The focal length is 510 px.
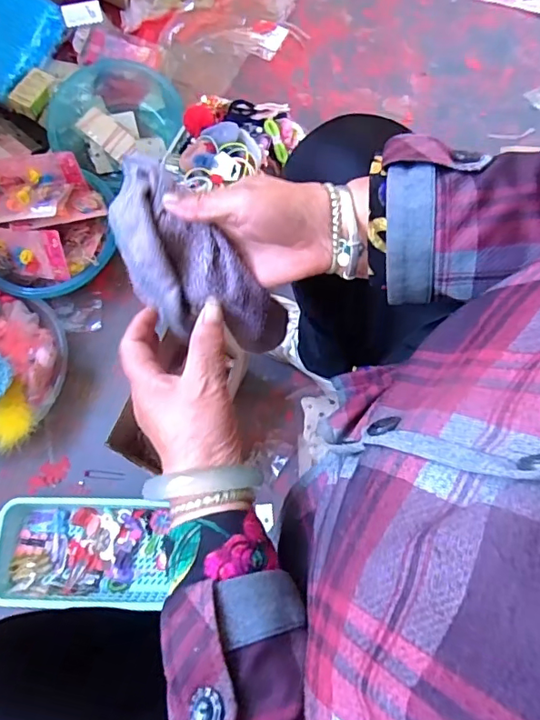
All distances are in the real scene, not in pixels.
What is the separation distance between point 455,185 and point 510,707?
26.8cm

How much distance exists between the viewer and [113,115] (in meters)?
0.875

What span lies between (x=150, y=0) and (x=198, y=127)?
50.4 centimetres

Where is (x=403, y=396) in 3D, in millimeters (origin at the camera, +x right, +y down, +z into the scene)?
(67, 17, 267)

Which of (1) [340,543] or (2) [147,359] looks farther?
(2) [147,359]

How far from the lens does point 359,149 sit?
1.339 ft

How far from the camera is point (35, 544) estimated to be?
2.417ft

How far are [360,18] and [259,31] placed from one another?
214 millimetres

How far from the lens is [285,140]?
77.8 cm

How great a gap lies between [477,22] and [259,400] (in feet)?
2.945

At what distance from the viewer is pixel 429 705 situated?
15.9 centimetres

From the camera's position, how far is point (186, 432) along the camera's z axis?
31.2 centimetres

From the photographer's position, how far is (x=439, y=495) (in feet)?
0.675

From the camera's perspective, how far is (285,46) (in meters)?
0.980

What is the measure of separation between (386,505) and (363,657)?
0.179ft

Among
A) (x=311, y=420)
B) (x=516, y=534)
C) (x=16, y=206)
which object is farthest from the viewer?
(x=16, y=206)

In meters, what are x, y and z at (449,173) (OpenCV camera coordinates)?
(0.114, -0.119, 0.319)

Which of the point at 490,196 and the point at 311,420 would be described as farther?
the point at 311,420

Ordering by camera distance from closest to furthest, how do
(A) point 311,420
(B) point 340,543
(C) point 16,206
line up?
(B) point 340,543 → (A) point 311,420 → (C) point 16,206

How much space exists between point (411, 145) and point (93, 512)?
2.111ft

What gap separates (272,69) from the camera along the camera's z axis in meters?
0.963

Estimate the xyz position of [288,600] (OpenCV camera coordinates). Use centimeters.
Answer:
(1.0, 13.0, 29.9)
